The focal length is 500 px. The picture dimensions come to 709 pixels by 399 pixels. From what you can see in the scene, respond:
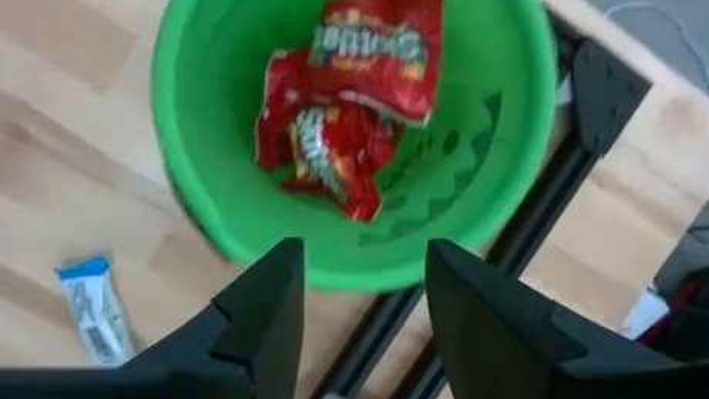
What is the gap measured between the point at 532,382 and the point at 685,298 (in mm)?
1593

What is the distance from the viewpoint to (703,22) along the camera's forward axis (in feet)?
4.188

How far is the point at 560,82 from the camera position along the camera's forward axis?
1.109 feet

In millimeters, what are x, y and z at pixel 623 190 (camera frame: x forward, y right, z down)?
(385, 201, -7)

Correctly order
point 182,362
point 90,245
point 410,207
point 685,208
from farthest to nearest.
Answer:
point 685,208 > point 90,245 > point 410,207 > point 182,362

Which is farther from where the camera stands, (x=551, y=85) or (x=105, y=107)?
(x=105, y=107)

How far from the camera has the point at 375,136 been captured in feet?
0.902

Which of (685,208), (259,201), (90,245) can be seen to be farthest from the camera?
(685,208)

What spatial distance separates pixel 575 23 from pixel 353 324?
0.260 metres

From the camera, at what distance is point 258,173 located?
10.88 inches

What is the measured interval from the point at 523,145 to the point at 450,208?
4.6 centimetres

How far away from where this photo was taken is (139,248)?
0.333 meters

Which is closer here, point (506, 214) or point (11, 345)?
point (506, 214)

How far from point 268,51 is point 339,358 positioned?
8.81 inches

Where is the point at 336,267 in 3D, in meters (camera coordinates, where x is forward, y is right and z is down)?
(0.224, -0.008, 0.030)

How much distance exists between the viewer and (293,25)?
0.290m

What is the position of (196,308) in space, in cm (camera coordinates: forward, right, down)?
(34.9, -11.0, 7.6)

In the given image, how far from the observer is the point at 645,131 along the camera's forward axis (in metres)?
0.378

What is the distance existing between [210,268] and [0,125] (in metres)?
0.161

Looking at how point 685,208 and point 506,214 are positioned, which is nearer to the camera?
point 506,214

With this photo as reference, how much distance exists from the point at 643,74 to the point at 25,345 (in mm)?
458

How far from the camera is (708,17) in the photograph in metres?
1.275

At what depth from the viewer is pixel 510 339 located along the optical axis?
69 millimetres
